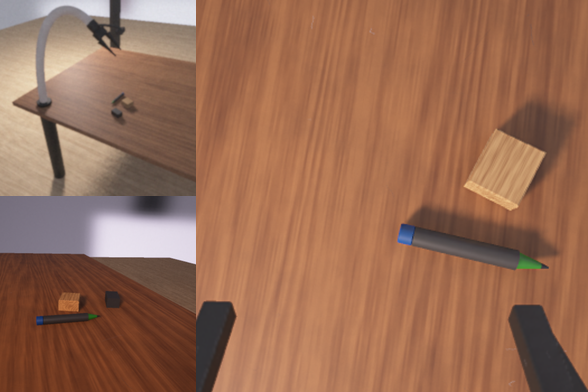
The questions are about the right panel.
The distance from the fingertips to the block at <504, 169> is 273 mm.
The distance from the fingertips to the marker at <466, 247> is 259 mm.
